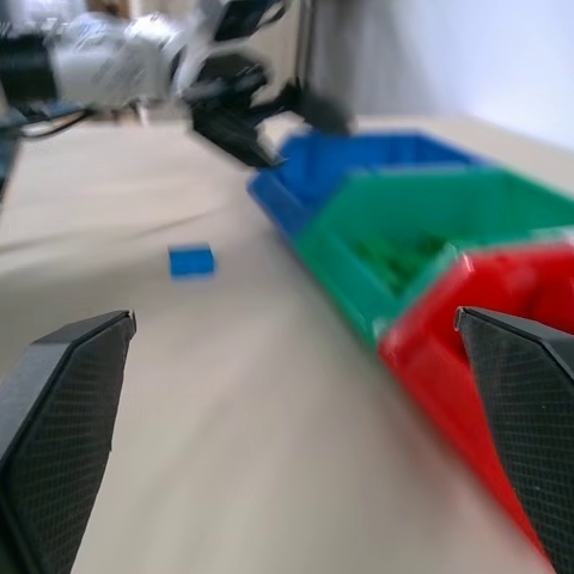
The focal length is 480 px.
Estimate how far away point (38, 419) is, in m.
0.061
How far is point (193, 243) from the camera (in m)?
0.385
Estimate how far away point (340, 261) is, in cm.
29.3
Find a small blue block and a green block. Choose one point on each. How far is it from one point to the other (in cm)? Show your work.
Small blue block: pixel (190, 260), depth ~ 34.3 cm
Green block: pixel (386, 242), depth ~ 34.6 cm
Gap across the image ~ 14.3 cm
Depth gap = 34.6 - 34.3 = 0.3 cm
Distance = sqrt(gap across the image**2 + depth gap**2) = sqrt(14.3**2 + 0.3**2) = 14.3 cm
